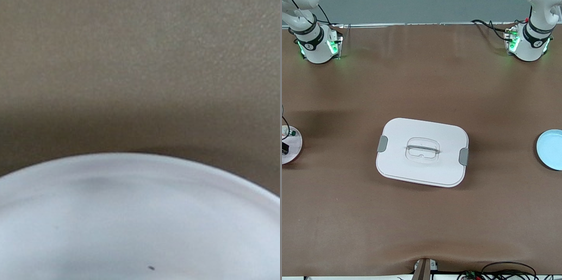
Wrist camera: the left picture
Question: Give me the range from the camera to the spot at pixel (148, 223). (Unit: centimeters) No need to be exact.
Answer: About 16 cm

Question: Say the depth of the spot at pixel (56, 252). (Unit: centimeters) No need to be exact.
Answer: About 16 cm

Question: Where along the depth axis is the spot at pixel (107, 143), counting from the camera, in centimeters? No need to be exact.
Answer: About 16 cm

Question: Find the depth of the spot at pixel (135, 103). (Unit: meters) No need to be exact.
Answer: About 0.16 m

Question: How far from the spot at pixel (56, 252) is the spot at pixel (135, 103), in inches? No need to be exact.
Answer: About 2 in

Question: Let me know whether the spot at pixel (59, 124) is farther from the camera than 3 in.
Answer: Yes

